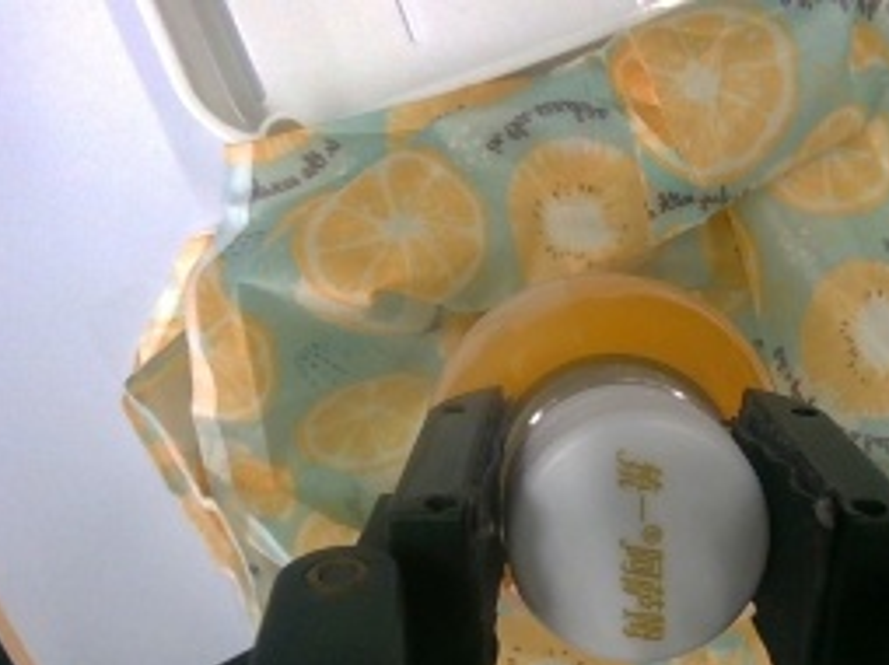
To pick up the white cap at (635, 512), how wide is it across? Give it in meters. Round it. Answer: 0.03 m
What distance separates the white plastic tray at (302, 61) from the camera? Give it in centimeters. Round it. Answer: 25 cm
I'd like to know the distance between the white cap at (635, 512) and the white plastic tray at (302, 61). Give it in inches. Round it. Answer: 9 in
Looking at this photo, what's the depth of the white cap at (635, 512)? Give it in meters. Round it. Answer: 0.09 m
